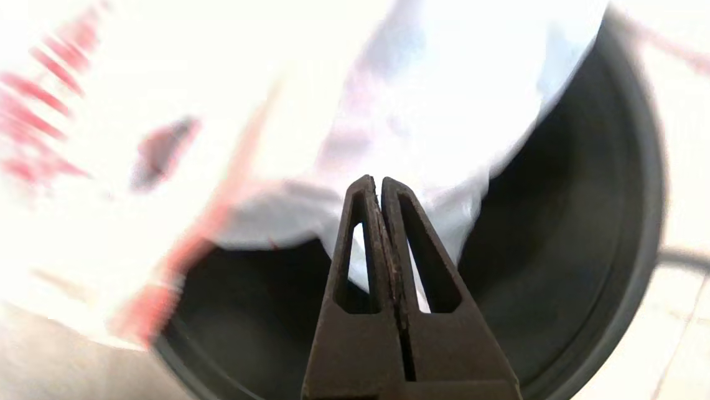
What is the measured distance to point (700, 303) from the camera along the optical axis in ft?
1.296

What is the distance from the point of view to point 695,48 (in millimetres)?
370

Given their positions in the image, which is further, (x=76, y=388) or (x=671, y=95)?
(x=76, y=388)

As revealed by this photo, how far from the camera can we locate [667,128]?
38.2 centimetres

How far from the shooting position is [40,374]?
523mm

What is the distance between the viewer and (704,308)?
0.395 m

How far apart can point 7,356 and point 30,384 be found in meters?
0.051

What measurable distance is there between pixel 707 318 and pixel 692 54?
25.6 centimetres

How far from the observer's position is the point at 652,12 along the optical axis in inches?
14.22

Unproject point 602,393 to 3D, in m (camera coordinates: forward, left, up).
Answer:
(0.419, -0.261, -0.205)

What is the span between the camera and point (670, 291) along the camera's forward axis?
398mm

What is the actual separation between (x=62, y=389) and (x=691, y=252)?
0.763 meters

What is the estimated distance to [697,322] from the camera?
39.7cm

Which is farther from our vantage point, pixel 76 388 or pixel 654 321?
pixel 76 388

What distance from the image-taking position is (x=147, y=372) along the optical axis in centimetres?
49.7

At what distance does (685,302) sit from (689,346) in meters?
0.046

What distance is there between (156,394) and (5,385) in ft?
0.766

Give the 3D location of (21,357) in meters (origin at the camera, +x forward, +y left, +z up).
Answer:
(0.526, 0.455, -0.215)

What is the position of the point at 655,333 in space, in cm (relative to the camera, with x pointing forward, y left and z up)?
(40.4, -30.6, -13.6)
